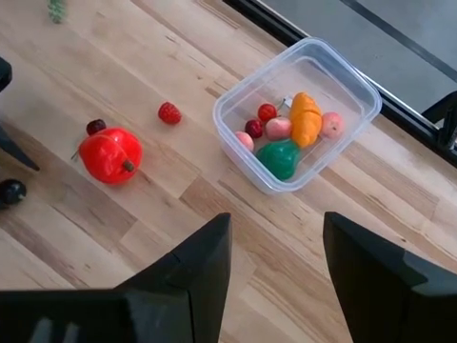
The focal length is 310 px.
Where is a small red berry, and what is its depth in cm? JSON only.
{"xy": [168, 113], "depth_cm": 36.8}
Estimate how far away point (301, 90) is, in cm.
43.6
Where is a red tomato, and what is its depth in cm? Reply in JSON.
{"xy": [109, 149], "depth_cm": 30.7}
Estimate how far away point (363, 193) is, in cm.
40.2
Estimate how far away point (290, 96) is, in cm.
42.9
